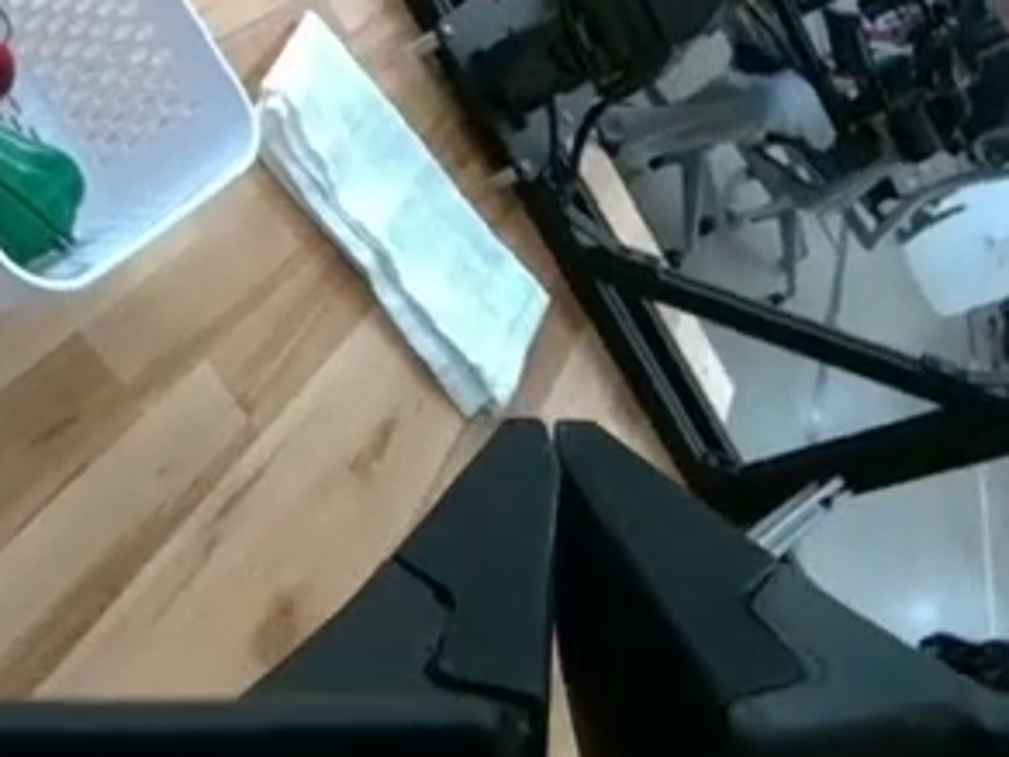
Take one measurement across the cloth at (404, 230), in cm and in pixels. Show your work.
Actual size ≈ 23.1 cm
Opposite edges: (273, 69), (520, 372)
Apparent size = √((520 - 273)² + (372 - 69)²) = 391 px
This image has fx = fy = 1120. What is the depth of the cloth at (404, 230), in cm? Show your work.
Depth = focal length · actual size / apparent size = 1120 · 23.1 / 391 = 66.2 cm
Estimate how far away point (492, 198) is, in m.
0.764
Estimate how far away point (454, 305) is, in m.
0.650
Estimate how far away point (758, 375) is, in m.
3.144
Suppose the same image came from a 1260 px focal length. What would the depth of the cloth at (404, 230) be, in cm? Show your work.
Depth = focal length · actual size / apparent size = 1260 · 23.1 / 391 = 74.4 cm
